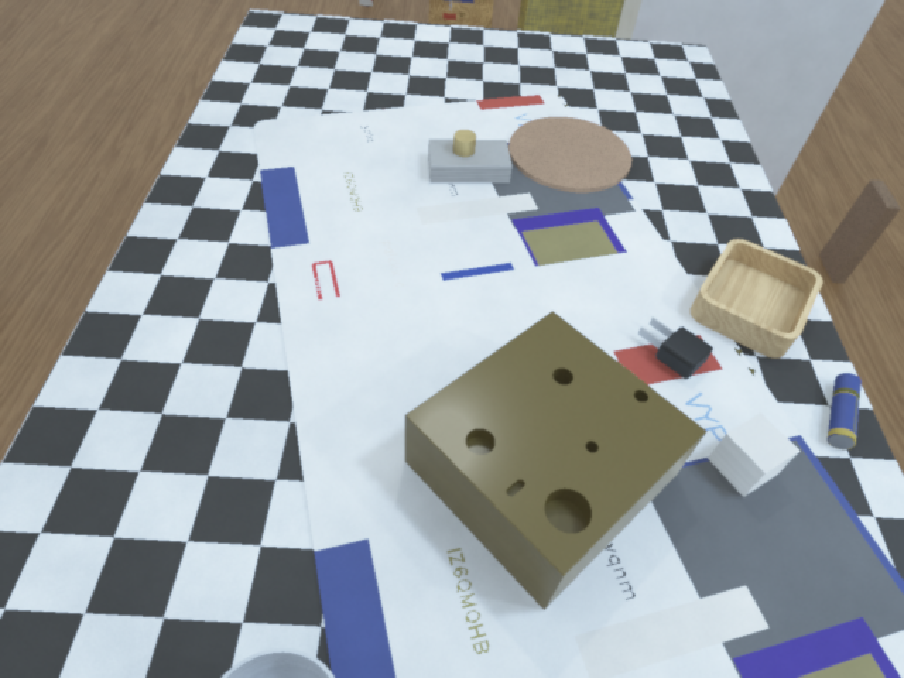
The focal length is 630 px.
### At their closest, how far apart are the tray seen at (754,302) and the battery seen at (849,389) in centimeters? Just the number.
3.1

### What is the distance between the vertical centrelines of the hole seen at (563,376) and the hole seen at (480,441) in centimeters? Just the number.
6.0

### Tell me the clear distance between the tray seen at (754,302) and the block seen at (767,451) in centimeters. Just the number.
7.2

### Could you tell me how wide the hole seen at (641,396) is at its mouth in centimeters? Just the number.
0.8

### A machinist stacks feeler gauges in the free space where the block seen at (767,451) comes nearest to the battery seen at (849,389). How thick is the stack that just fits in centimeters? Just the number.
4.3

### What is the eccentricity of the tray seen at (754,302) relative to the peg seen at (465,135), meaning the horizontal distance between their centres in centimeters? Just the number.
24.5

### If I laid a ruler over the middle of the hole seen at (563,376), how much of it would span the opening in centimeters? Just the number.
1.1

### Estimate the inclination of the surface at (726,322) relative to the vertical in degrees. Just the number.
0

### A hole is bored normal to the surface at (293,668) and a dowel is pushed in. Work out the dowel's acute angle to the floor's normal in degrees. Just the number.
79

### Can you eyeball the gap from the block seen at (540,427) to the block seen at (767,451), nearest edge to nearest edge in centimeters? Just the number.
2.4

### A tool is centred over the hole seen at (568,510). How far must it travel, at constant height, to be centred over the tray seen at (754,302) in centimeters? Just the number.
23.6

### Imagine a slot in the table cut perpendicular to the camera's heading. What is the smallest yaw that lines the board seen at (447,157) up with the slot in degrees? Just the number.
4

